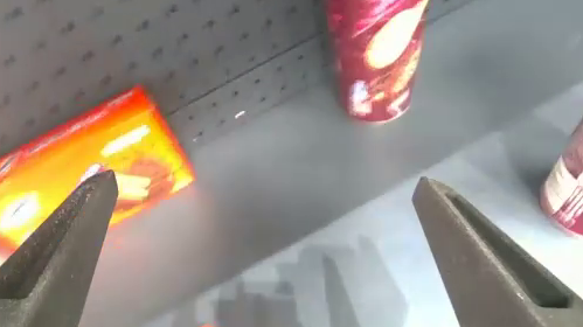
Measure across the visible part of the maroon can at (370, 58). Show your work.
Real span ≈ 6.9 cm
Opposite edges: (337, 58), (418, 58)
Apparent span = 418 - 337 = 81 px
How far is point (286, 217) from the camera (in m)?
0.347
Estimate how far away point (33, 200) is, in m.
0.337
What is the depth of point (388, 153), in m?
0.357
